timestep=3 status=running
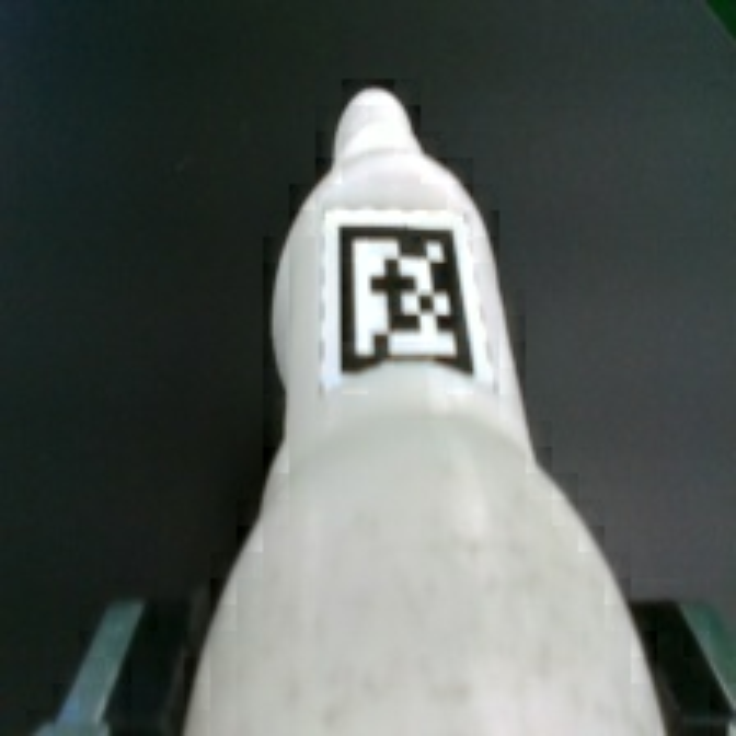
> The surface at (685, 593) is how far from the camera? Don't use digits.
one hundred thirteen millimetres
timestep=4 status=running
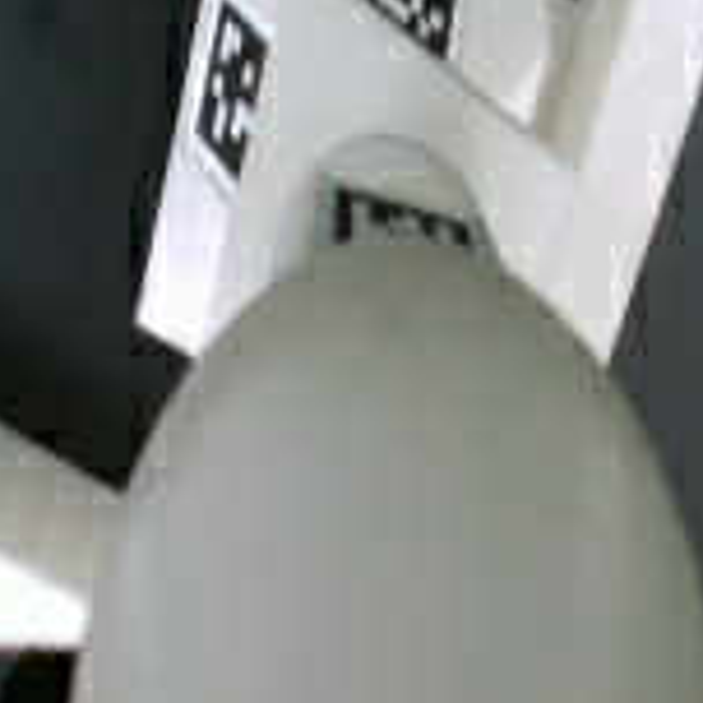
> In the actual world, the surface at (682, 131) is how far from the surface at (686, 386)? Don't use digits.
sixty-six millimetres
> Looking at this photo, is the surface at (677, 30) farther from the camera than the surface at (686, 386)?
no
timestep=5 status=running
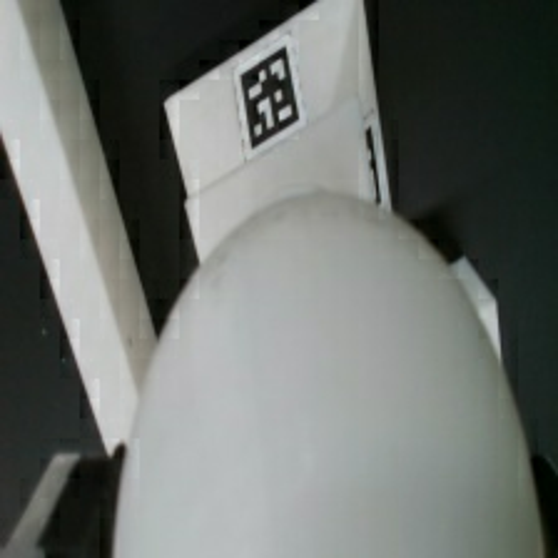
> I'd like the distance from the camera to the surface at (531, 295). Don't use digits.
one hundred ninety-six millimetres
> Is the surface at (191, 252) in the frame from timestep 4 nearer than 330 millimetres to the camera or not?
yes
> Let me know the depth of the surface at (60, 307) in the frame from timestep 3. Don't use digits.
one hundred twenty-nine millimetres
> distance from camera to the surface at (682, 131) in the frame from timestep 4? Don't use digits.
one hundred fifty-eight millimetres
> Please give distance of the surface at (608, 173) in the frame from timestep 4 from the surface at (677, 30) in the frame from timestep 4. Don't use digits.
twenty-two millimetres
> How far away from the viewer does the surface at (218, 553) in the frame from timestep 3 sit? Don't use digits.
one hundred ten millimetres
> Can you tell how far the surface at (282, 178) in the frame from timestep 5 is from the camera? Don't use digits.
one hundred seventeen millimetres
